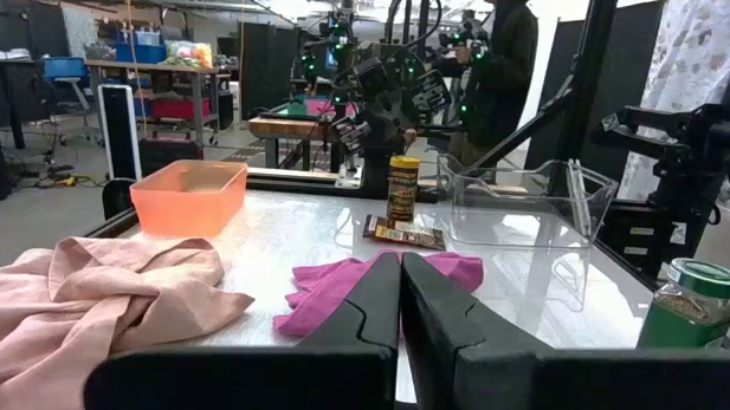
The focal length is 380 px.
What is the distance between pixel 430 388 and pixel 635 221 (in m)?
0.871

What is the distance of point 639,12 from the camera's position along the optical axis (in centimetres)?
247.8

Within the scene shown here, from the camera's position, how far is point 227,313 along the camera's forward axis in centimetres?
37.1

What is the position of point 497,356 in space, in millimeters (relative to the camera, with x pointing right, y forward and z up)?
(18, 50, -20)

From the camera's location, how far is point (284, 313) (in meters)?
0.396

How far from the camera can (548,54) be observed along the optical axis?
12.527 feet

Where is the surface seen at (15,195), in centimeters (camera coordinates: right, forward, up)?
(-271.5, 296.6, 7.3)

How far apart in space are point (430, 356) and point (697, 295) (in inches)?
13.41

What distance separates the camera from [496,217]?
0.704 meters

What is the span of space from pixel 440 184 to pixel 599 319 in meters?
0.405

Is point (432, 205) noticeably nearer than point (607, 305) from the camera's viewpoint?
No

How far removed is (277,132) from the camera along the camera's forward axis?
5.739ft

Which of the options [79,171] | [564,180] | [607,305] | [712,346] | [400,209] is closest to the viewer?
[712,346]

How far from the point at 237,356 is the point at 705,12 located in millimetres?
3147

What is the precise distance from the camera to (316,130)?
174.1cm

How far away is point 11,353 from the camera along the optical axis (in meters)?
0.273

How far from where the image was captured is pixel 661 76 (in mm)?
2473

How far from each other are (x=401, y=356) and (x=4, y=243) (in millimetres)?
2853

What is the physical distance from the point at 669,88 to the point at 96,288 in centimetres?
312.1

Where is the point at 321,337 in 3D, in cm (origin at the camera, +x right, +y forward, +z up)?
(-0.7, 6.0, -2.1)

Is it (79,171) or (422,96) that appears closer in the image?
(422,96)

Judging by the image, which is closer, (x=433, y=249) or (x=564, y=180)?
(x=433, y=249)

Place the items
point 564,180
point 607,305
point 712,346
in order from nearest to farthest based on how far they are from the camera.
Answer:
point 712,346 → point 607,305 → point 564,180
